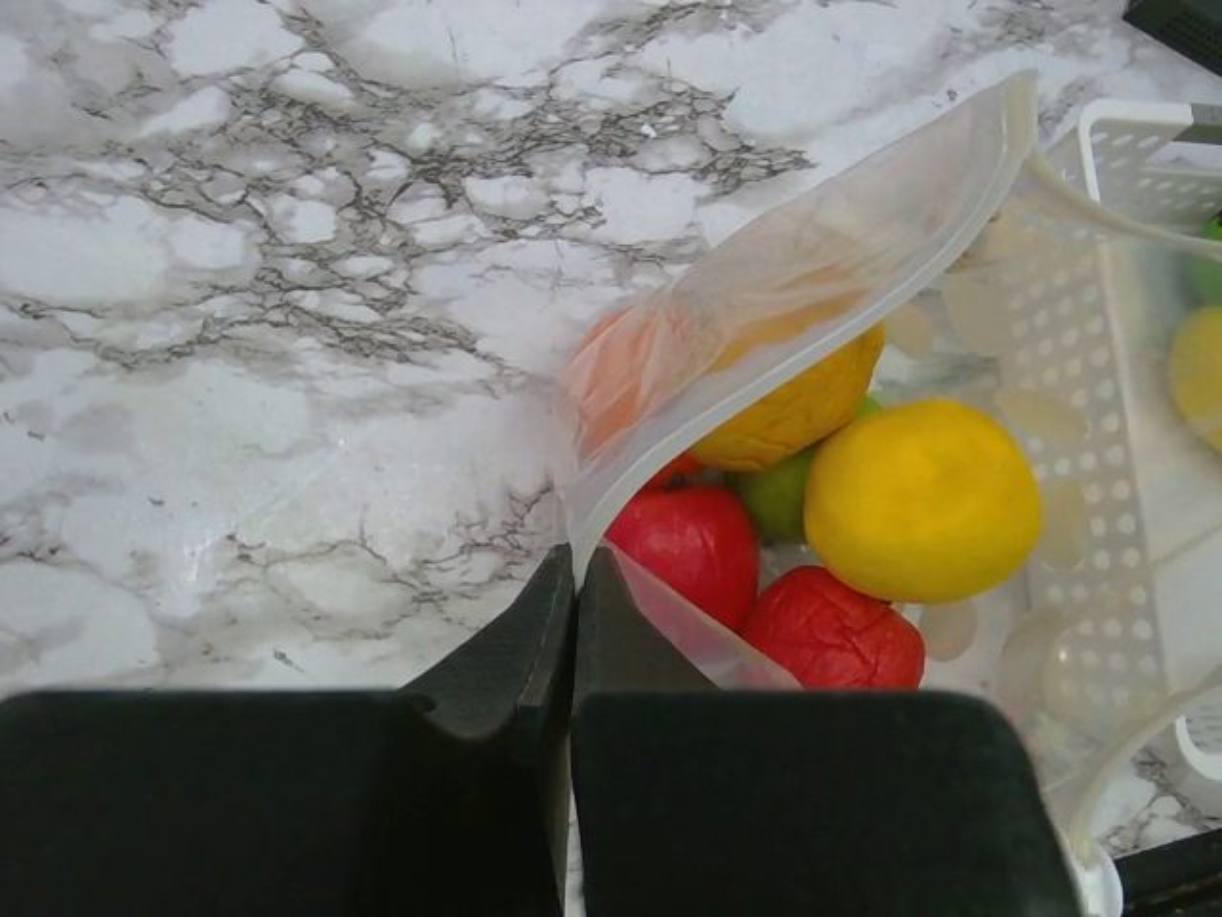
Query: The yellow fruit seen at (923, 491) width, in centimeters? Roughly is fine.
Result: ~7 centimetres
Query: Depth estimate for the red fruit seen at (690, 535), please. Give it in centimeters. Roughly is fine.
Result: ~26 centimetres
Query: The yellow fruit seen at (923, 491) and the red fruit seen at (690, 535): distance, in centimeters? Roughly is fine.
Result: ~8 centimetres
